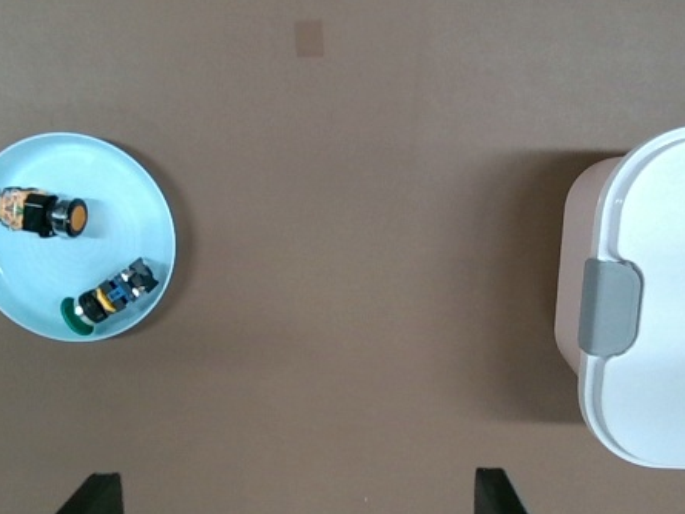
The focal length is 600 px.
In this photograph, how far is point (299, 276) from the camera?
54.2 cm

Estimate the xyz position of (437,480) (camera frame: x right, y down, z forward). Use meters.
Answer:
(0.093, 0.218, 0.579)

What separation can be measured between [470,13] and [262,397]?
39.0 centimetres

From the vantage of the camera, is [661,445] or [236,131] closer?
[661,445]

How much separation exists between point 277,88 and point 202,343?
9.49 inches

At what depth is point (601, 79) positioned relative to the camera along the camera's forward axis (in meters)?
0.513

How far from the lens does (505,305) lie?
54.8 centimetres

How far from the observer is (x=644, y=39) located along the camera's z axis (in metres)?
0.507

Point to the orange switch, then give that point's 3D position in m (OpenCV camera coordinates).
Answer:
(40, 213), at (-0.251, -0.036, 0.493)

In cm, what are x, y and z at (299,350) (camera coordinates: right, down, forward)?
(-4.0, 8.7, 55.5)

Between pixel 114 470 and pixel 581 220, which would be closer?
pixel 581 220

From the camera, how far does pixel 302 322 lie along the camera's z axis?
1.805ft

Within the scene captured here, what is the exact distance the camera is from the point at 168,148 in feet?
1.711

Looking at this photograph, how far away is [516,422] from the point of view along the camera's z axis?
0.569m

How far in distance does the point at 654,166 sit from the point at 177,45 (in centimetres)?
38.3

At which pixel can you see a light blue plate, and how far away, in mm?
[13,280], 541 mm

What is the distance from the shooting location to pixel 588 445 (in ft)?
1.882

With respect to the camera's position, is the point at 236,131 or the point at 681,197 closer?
the point at 681,197
